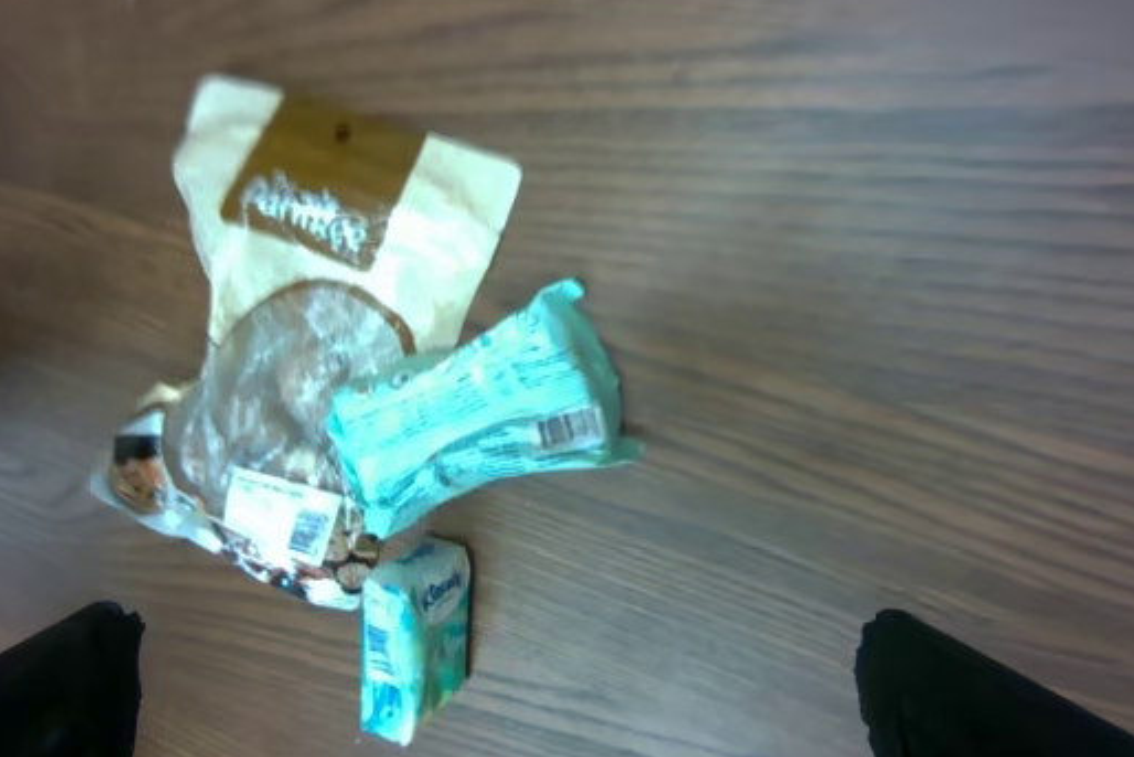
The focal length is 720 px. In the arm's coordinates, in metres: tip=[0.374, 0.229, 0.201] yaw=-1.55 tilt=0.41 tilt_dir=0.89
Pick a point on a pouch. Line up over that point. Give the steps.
Pouch: at (338, 208)
Where the gripper would land: (681, 385)
Gap right in the picture ≈ -0.139 m
Gap up in the picture ≈ 0.070 m
Picture right, in the arm's axes = (cos(yaw), sin(yaw)) = (cos(-1.55), sin(-1.55)) = (0.021, -1.000)
Picture up, in the arm's axes = (-sin(yaw), cos(yaw)) = (1.000, 0.021)
Move = gap right × picture right + gap up × picture up = -0.139 × (0.021, -1.000) + 0.070 × (1.000, 0.021) = (0.067, 0.140) m
New position = tip + move = (0.374, 0.229) + (0.067, 0.140) = (0.441, 0.369) m
Length of the move = √(0.067² + 0.140²) = 0.155 m
Lined up before moving (within 0.02 m)? 0.155 ≥ 0.02, so no
